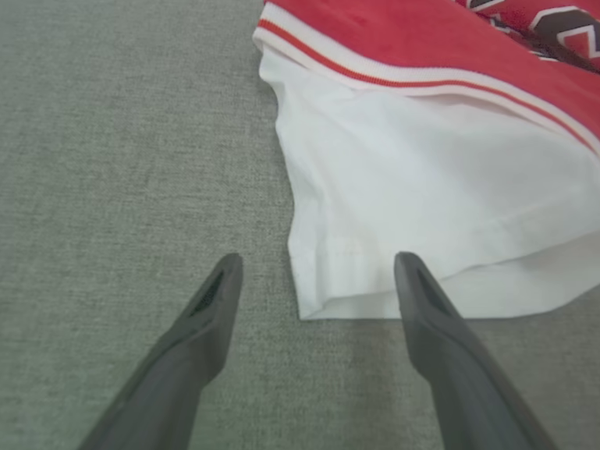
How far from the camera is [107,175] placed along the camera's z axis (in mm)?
135

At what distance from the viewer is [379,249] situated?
4.94 inches

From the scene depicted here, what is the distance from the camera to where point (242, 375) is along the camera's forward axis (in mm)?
104

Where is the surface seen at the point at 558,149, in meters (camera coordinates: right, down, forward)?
(0.086, -0.025, 0.122)

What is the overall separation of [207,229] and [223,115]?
56 millimetres

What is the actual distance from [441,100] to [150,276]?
13.2 centimetres

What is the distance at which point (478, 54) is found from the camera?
16.7cm

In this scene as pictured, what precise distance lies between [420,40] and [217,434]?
17.6 centimetres

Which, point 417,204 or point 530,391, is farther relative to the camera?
point 417,204

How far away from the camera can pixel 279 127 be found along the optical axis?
149mm

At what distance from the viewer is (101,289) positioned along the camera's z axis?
0.113 metres

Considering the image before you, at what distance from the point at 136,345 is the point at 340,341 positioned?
0.059 metres

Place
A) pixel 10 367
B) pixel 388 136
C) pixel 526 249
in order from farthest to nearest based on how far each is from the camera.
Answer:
pixel 388 136, pixel 526 249, pixel 10 367

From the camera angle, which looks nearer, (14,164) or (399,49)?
(14,164)

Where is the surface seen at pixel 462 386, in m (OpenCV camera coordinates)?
(0.031, 0.030, 0.067)

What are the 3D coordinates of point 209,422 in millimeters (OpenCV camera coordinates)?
(-24, 53, 98)

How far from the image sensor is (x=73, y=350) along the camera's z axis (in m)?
0.104

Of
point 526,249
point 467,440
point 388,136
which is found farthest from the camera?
point 388,136

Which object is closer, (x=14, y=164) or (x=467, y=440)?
(x=467, y=440)

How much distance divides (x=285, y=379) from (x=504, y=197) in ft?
0.325

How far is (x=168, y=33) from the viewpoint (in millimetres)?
192

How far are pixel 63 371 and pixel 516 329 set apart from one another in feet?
0.456

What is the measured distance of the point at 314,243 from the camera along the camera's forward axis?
12.5 cm
